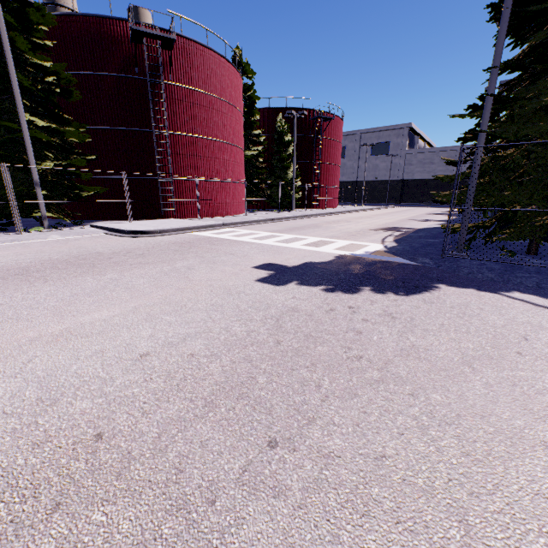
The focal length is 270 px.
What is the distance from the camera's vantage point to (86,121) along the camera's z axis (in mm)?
18016

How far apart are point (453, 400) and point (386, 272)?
479 centimetres

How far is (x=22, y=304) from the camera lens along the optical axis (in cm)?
500

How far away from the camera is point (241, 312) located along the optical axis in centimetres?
471

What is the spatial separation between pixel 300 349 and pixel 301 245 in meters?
7.80

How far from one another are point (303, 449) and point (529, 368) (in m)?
2.96

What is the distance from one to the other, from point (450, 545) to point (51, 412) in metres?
3.23

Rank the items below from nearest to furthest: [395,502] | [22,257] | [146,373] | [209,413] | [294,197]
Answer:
[395,502] < [209,413] < [146,373] < [22,257] < [294,197]

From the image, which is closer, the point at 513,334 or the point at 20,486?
the point at 20,486

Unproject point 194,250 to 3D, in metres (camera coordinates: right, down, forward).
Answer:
(-2.87, -0.85, 9.92)

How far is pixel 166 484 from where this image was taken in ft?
6.26

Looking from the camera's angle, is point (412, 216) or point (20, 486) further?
point (412, 216)

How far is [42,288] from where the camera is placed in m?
5.87

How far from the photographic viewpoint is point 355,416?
2500mm

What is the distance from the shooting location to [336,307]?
4914 mm

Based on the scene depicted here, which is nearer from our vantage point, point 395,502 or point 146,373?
point 395,502

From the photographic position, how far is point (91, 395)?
275 cm

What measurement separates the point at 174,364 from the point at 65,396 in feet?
3.43

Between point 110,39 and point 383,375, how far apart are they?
940 inches

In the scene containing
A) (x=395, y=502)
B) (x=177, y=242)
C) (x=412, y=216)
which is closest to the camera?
(x=395, y=502)

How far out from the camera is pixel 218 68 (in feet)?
69.6

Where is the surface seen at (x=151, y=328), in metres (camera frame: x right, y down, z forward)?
(-1.85, 0.82, 4.13)

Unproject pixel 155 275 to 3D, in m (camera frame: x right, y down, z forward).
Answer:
(-2.96, 0.03, 6.84)
